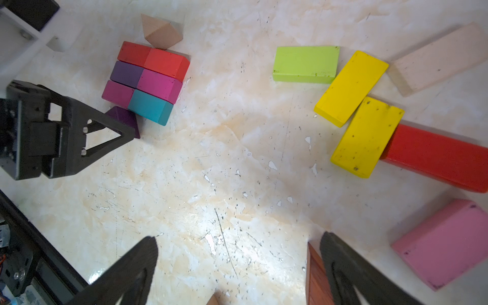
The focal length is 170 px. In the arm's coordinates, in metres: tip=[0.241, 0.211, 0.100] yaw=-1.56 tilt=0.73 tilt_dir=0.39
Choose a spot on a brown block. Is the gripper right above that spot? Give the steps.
Brown block: at (315, 277)
Going straight down, the gripper lands at: (266, 217)
Gap right in the picture ≈ 0.042 m
Gap up in the picture ≈ -0.034 m
Picture right, in the arm's axes = (cos(yaw), sin(yaw)) = (cos(-1.56), sin(-1.56)) = (0.011, -1.000)
Picture up, in the arm's axes = (-sin(yaw), cos(yaw)) = (1.000, 0.011)
Move = gap right × picture right + gap up × picture up = 0.042 × (0.011, -1.000) + (-0.034) × (1.000, 0.011) = (-0.034, -0.042) m
Goal = tip + move = (0.241, 0.211) + (-0.034, -0.042) = (0.207, 0.169) m
Length of the move = √((-0.034)² + (-0.042)²) = 0.054 m
Lined up (within 0.02 m)? 0.054 ≥ 0.02, so no
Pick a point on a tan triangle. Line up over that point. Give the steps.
Tan triangle: at (161, 33)
Going straight down, the gripper lands at: (266, 217)
Gap right in the picture ≈ -0.129 m
Gap up in the picture ≈ 0.214 m
Picture right, in the arm's axes = (cos(yaw), sin(yaw)) = (cos(-1.56), sin(-1.56)) = (0.011, -1.000)
Picture up, in the arm's axes = (-sin(yaw), cos(yaw)) = (1.000, 0.011)
Move = gap right × picture right + gap up × picture up = -0.129 × (0.011, -1.000) + 0.214 × (1.000, 0.011) = (0.213, 0.131) m
Goal = tip + move = (0.241, 0.211) + (0.213, 0.131) = (0.454, 0.342) m
Length of the move = √(0.213² + 0.131²) = 0.250 m
Lined up to begin with (within 0.02 m)? 0.250 ≥ 0.02, so no
